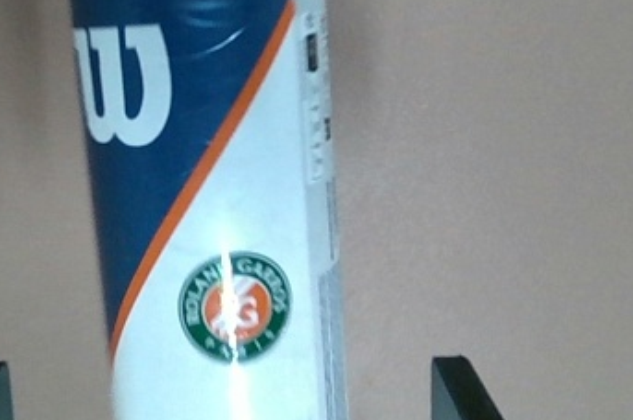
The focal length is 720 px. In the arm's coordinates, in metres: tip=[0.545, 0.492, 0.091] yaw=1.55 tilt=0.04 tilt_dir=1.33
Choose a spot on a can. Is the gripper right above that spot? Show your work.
Can: at (213, 277)
Going straight down, the gripper lands at: (223, 371)
Error right in the picture ≈ -0.001 m
Error up in the picture ≈ 0.023 m
Picture right, in the arm's axes = (cos(yaw), sin(yaw)) = (cos(1.55), sin(1.55)) = (0.021, 1.000)
Picture up, in the arm's axes = (-sin(yaw), cos(yaw)) = (-1.000, 0.021)
Move = error right × picture right + error up × picture up = -0.001 × (0.021, 1.000) + 0.023 × (-1.000, 0.021) = (-0.023, -0.001) m
Target = tip + move = (0.545, 0.492) + (-0.023, -0.001) = (0.522, 0.491) m
Distance to move = √((-0.023)² + (-0.001)²) = 0.023 m
Lined up (within 0.02 m)? 0.023 ≥ 0.02, so no
